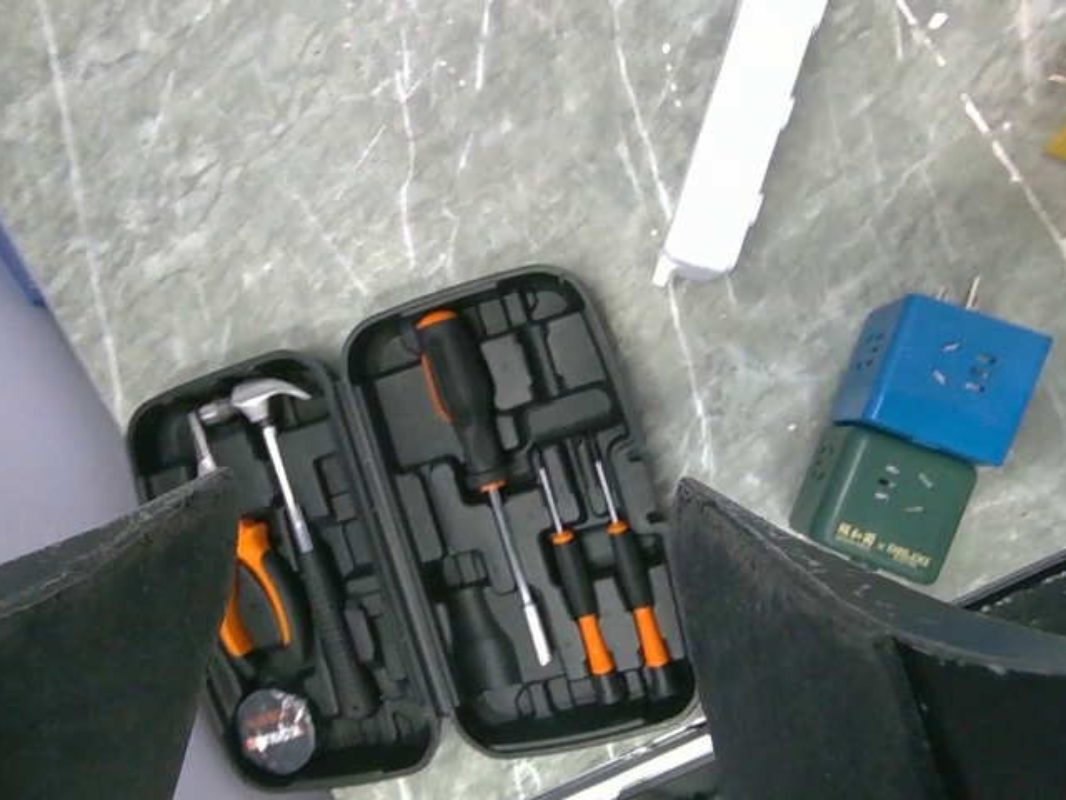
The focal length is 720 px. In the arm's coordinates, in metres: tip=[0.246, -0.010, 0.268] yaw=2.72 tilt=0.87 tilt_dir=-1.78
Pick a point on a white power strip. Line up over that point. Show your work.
White power strip: at (713, 242)
Going straight down, the gripper lands at: (583, 417)
Gap right in the image ≈ 0.062 m
Gap up in the image ≈ 0.080 m
Image right, in the arm's axes = (cos(yaw), sin(yaw)) = (cos(2.72), sin(2.72)) = (-0.912, 0.409)
Image up, in the arm's axes = (-sin(yaw), cos(yaw)) = (-0.409, -0.912)
Move = gap right × image right + gap up × image up = 0.062 × (-0.912, 0.409) + 0.080 × (-0.409, -0.912) = (-0.089, -0.048) m
Goal = tip + move = (0.246, -0.010) + (-0.089, -0.048) = (0.157, -0.058) m
Length of the move = √((-0.089)² + (-0.048)²) = 0.101 m
Lined up to begin with (within 0.02 m)? 0.101 ≥ 0.02, so no
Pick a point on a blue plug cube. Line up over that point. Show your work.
Blue plug cube: at (945, 365)
Going straight down, the gripper lands at: (583, 417)
Gap right in the image ≈ 0.158 m
Gap up in the image ≈ 0.028 m
Image right, in the arm's axes = (cos(yaw), sin(yaw)) = (cos(2.72), sin(2.72)) = (-0.912, 0.409)
Image up, in the arm's axes = (-sin(yaw), cos(yaw)) = (-0.409, -0.912)
Move = gap right × image right + gap up × image up = 0.158 × (-0.912, 0.409) + 0.028 × (-0.409, -0.912) = (-0.156, 0.039) m
Goal = tip + move = (0.246, -0.010) + (-0.156, 0.039) = (0.090, 0.029) m
Length of the move = √((-0.156)² + 0.039²) = 0.161 m
Lined up to begin with (within 0.02 m)? 0.161 ≥ 0.02, so no
